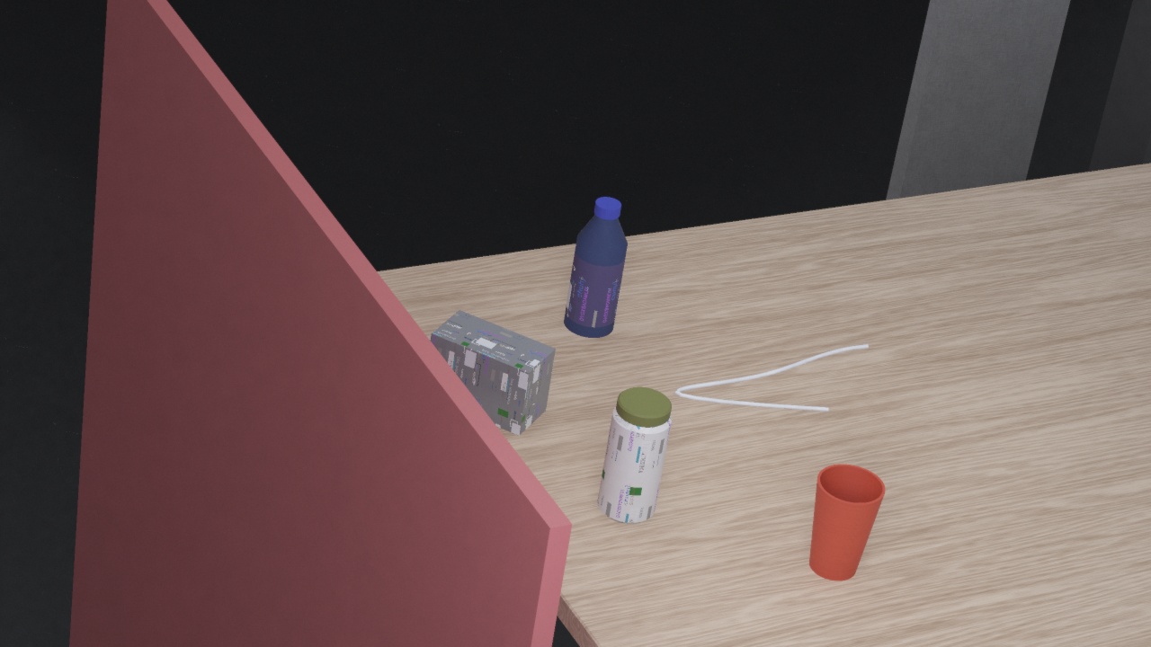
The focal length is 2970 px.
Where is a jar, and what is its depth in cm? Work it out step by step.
Location: (635, 455)
Endpoints: (623, 522), (647, 387)
Size in pixels = √((647 - 623)² + (522 - 387)²) = 137 px
Actual size ≈ 14.9 cm
Distance = focal length × actual size / size in pixels = 2970 × 14.9 / 137 = 323.0 cm
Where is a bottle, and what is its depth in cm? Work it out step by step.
Location: (597, 272)
Endpoints: (572, 263), (622, 271)
Size in pixels = √((622 - 572)² + (271 - 263)²) = 51 px
Actual size ≈ 5.8 cm
Distance = focal length × actual size / size in pixels = 2970 × 5.8 / 51 = 337.8 cm
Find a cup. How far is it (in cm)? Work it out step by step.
Location: (843, 518)
Endpoints: (818, 575), (857, 467)
Size in pixels = √((857 - 818)² + (575 - 467)²) = 115 px
Actual size ≈ 12.2 cm
Distance = focal length × actual size / size in pixels = 2970 × 12.2 / 115 = 315.1 cm
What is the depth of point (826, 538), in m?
3.117
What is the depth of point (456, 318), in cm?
332.3
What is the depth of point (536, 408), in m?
3.312
